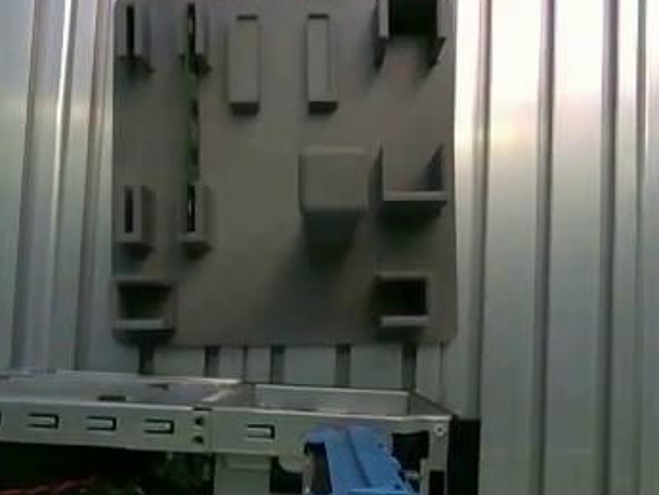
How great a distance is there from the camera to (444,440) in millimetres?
284

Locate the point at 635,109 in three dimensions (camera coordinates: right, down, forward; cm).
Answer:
(19.0, -8.5, 47.7)

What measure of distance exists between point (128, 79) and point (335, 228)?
160mm

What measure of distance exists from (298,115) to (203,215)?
0.085 metres

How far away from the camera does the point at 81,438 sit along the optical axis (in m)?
0.278

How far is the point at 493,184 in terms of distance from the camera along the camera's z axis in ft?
1.541

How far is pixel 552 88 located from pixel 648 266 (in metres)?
0.125

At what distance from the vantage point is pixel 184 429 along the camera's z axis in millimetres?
279

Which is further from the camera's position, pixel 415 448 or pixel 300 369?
pixel 300 369

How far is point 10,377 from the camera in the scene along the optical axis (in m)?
0.382

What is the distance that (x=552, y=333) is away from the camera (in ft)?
1.500

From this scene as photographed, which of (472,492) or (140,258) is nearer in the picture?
(472,492)

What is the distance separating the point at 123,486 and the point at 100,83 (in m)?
0.245

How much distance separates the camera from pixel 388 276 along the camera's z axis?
417mm

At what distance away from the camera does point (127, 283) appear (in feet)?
1.369

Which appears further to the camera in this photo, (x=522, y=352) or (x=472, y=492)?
(x=522, y=352)

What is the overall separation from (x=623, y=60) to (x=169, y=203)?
0.970ft

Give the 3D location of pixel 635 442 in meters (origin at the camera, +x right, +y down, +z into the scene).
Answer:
(0.185, 0.118, 0.449)

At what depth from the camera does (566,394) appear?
452mm

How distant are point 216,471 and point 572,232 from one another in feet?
0.913

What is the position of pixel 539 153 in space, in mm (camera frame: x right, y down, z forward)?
(130, -57, 472)
